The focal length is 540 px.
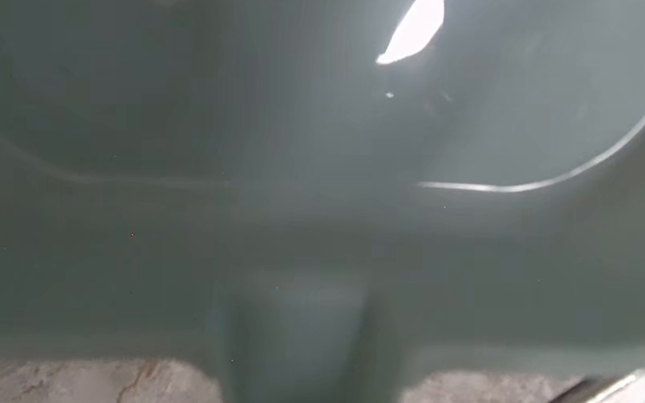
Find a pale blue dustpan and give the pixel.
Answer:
[218,53]

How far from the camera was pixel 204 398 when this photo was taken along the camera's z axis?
14.6cm

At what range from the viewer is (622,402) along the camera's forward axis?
0.402 ft

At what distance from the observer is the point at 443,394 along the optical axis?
13.2 cm

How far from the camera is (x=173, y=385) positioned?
0.146 metres

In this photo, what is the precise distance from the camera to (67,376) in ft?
0.497
